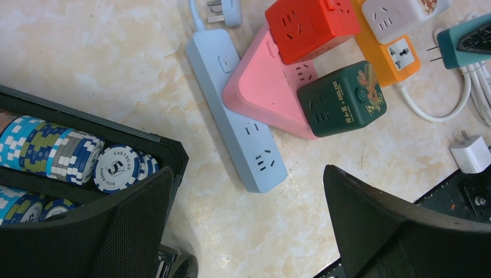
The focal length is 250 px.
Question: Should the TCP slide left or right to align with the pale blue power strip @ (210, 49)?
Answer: Left

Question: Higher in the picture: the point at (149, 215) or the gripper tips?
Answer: The gripper tips

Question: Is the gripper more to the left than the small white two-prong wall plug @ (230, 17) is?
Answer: No

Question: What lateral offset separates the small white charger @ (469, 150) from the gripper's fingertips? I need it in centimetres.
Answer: Right by 31.4 cm

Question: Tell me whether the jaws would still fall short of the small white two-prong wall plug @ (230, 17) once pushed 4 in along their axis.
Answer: Yes

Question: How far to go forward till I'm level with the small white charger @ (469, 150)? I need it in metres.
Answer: 0.135 m

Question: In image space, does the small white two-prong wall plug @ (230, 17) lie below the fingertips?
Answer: No

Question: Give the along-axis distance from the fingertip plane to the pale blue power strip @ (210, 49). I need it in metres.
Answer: 0.145 m

